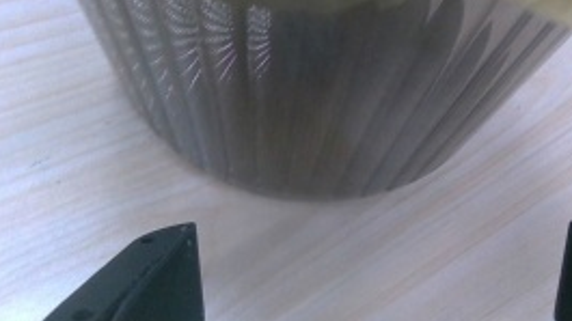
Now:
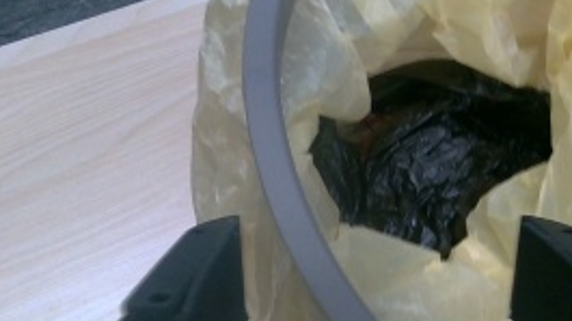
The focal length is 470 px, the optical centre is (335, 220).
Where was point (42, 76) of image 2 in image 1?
out of view
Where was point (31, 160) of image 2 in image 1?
out of view
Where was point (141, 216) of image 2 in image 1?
out of view
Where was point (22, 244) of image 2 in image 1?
out of view
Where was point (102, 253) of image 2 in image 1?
out of view
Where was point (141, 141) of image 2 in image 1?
out of view
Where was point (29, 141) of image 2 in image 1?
out of view
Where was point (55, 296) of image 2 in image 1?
out of view
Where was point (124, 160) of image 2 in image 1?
out of view
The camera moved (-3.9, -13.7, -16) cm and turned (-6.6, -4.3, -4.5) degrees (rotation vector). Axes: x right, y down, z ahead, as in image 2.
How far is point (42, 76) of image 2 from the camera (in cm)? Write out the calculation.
In image 1: out of view, so can't triangulate
Depth ~ 36.4 cm
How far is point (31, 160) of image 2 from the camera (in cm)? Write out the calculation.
In image 1: out of view, so can't triangulate
Depth ~ 34.6 cm
